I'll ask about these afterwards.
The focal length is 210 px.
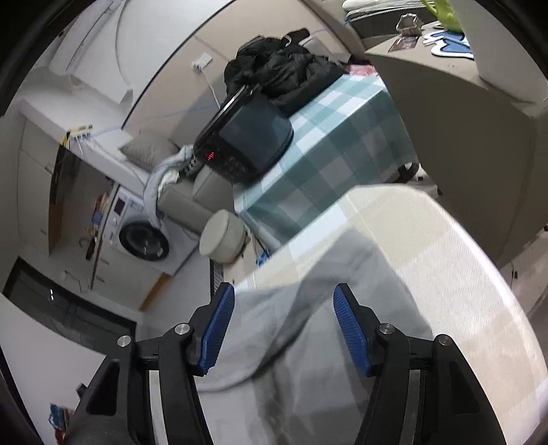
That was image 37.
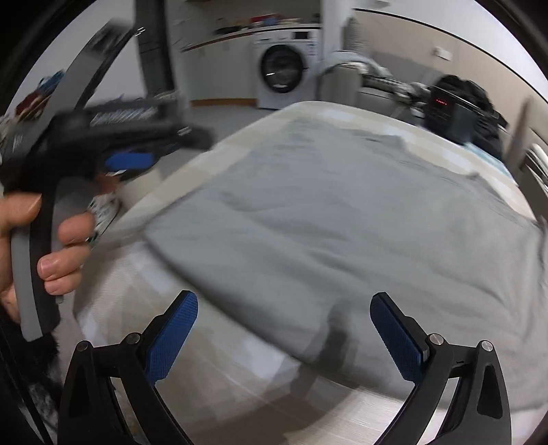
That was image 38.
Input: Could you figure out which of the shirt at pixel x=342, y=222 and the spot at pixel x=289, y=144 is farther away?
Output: The spot at pixel x=289, y=144
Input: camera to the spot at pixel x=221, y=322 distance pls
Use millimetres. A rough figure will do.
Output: 153 mm
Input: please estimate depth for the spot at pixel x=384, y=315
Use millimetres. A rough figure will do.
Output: 92 mm
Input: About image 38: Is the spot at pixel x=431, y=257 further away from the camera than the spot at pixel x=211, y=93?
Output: No
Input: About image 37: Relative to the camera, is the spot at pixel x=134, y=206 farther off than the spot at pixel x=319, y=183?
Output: Yes
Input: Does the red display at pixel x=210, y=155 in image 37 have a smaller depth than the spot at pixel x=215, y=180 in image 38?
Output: No
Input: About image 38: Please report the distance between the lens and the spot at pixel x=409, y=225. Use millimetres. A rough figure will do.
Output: 196 mm
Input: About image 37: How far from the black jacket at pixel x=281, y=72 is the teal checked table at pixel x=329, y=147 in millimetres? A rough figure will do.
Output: 446 mm
